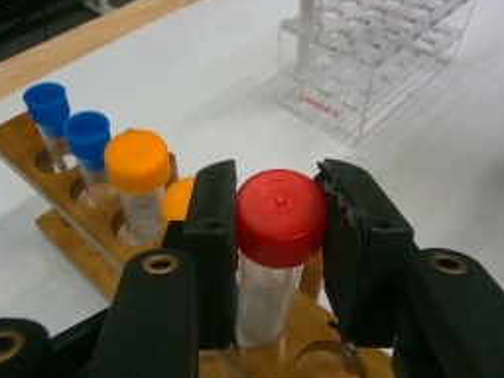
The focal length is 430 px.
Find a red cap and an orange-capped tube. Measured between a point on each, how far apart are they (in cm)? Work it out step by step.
Red cap: at (280, 199), depth ≈ 8.5 cm
Orange-capped tube: at (138, 168), depth ≈ 13.7 cm
Offset across the image ≈ 4.1 cm
Depth offset = 13.7 − 8.5 = 5.2 cm
Straight-line distance = √(offset across the image² + depth offset²) = √(4.1² + 5.2²) = 6.6 cm
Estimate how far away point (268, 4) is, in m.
0.484
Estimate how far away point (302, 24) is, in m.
0.303
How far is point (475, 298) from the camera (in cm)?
6.2
